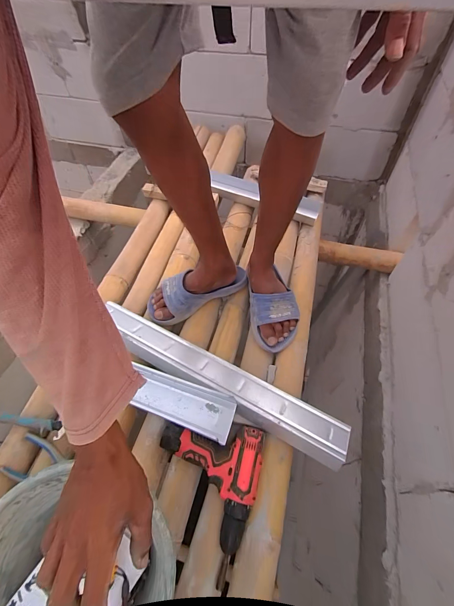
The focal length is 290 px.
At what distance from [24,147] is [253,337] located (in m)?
0.559

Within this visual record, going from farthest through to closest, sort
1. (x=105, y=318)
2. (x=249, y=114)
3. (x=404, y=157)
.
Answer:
(x=249, y=114), (x=404, y=157), (x=105, y=318)

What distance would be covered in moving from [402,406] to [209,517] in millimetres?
473

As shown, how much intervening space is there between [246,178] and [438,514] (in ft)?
3.208

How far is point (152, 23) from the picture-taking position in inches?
12.92

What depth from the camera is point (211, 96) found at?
111.7 centimetres

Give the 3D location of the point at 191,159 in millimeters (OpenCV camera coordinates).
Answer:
(-58, -235, 469)

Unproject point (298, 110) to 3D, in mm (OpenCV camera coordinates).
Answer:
(93, -249, 370)

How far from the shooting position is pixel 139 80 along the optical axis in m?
0.355

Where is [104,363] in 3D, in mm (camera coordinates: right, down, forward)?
(-120, 59, 280)

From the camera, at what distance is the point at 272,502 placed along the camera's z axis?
49.8 cm

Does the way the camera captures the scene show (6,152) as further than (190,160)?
No

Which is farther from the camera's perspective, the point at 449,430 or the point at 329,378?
the point at 329,378

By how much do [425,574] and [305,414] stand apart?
11.41 inches

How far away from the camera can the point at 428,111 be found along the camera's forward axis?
88.7 cm

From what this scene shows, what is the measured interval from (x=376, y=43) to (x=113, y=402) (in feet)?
1.785

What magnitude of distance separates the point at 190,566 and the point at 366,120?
4.507ft

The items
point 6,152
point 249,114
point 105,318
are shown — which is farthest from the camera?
point 249,114

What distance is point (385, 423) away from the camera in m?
0.670

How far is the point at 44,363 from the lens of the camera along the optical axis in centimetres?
26.1

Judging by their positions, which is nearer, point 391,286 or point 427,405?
point 427,405

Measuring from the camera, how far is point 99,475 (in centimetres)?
28.9

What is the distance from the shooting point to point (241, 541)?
1.551 ft
